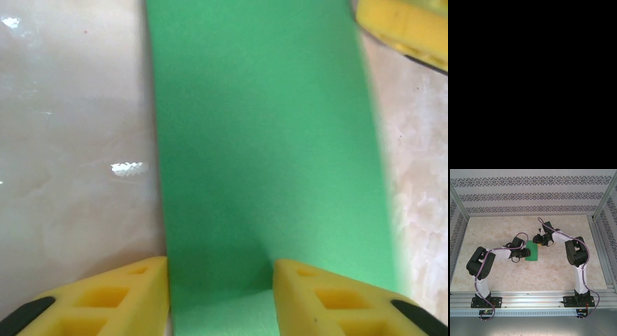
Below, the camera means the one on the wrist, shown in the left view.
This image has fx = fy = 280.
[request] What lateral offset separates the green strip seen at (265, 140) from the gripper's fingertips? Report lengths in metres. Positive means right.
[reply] +0.018
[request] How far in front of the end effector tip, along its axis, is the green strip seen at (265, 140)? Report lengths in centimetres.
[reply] 3.5
